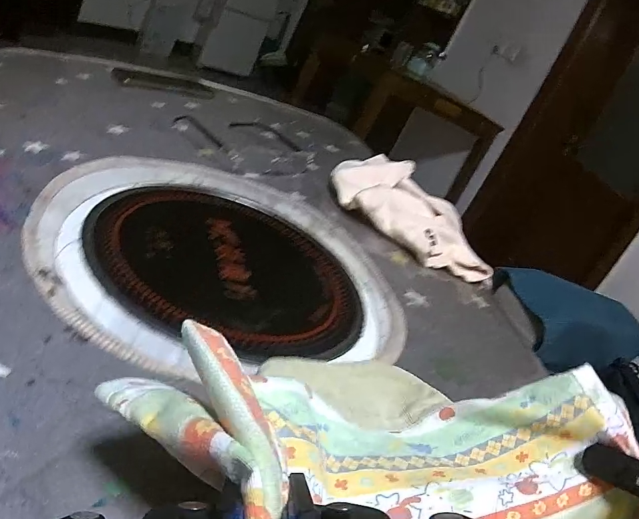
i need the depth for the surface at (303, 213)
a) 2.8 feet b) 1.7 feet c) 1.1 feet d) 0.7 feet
b) 1.7 feet
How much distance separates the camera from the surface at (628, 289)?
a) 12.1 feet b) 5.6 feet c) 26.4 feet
b) 5.6 feet
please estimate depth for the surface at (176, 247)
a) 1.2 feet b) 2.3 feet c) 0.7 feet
a) 1.2 feet
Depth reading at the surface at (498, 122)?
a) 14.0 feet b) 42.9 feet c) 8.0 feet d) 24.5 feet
c) 8.0 feet
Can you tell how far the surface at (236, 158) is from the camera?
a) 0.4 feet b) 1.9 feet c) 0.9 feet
b) 1.9 feet
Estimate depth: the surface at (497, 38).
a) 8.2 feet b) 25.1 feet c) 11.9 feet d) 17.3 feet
a) 8.2 feet
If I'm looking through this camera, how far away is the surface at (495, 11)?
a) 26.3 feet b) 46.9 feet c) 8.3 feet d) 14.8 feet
c) 8.3 feet
